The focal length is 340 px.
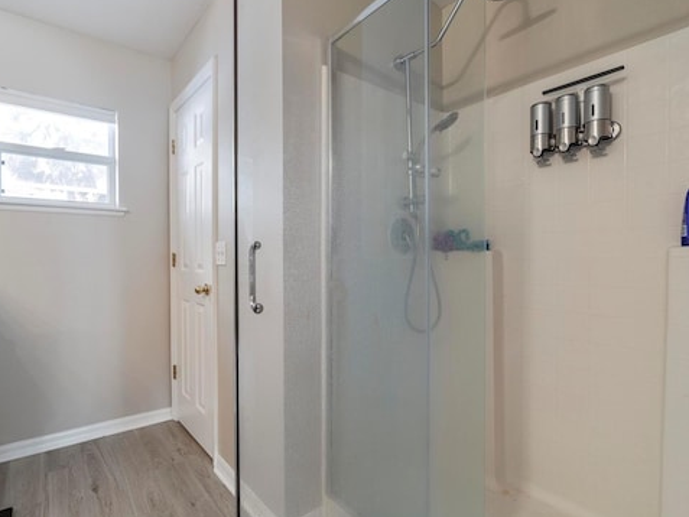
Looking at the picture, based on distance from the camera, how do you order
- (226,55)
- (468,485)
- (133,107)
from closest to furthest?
(468,485) < (226,55) < (133,107)

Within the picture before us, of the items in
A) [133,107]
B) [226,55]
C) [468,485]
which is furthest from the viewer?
[133,107]

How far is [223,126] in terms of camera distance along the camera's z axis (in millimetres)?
1622

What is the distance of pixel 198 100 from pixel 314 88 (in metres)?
0.95

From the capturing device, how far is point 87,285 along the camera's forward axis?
72.5 inches

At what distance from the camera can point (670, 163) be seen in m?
1.21

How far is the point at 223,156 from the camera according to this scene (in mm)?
1621

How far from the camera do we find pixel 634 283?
50.3 inches

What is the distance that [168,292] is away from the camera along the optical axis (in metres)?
2.15

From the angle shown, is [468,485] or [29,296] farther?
[29,296]

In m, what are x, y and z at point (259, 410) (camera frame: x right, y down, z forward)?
(-0.33, 0.58, 1.26)

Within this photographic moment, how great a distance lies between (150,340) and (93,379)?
365mm

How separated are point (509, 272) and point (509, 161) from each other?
480 mm

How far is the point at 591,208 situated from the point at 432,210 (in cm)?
65

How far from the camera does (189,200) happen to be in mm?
1947

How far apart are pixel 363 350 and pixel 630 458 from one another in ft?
3.18

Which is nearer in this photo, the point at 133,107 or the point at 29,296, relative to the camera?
the point at 29,296

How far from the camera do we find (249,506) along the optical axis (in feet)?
3.87

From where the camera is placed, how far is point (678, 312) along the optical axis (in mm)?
1147

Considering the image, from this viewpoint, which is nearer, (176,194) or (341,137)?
(341,137)

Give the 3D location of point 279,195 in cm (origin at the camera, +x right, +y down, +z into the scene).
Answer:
(-24, -22, 121)

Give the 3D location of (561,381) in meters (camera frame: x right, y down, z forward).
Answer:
(0.83, 0.48, 1.43)

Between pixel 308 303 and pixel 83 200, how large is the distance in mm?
1597
